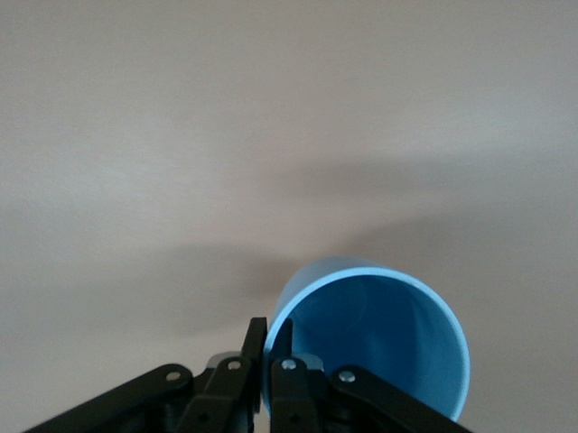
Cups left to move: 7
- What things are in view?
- A blue cup, a black gripper with metal screws, and a plain pale surface are in view.
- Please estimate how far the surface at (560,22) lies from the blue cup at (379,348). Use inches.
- 11.8 in
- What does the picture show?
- A black gripper holds a blue cup by its rim, with its open end facing the camera, against a plain pale grey surface.
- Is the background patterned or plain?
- It is plain, with only soft shadows across it.
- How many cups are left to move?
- There are 7 cups left to move.
